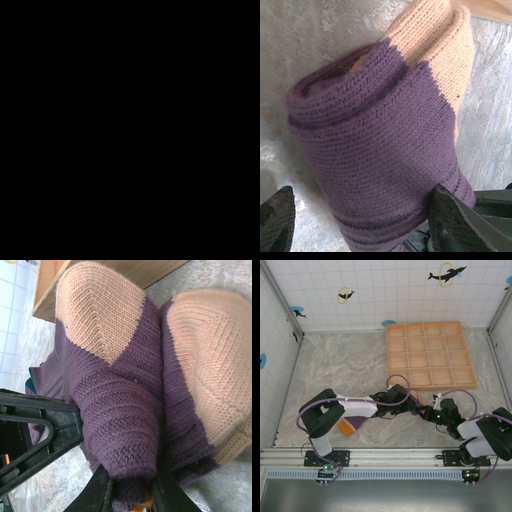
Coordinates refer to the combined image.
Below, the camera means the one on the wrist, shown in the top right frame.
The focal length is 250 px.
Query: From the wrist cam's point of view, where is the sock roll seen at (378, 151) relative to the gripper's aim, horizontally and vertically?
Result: 0.5 cm to the right, 2.6 cm up
